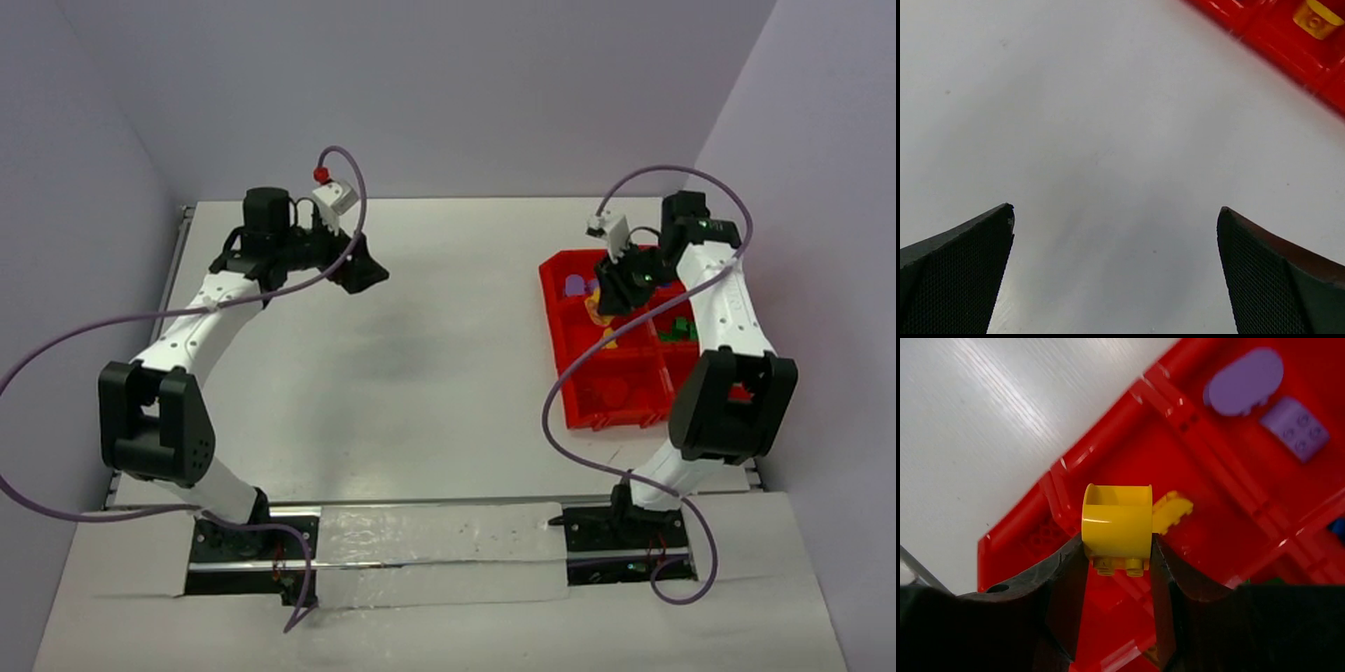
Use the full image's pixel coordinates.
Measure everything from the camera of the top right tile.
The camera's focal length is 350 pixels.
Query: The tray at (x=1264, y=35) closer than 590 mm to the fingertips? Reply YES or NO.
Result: YES
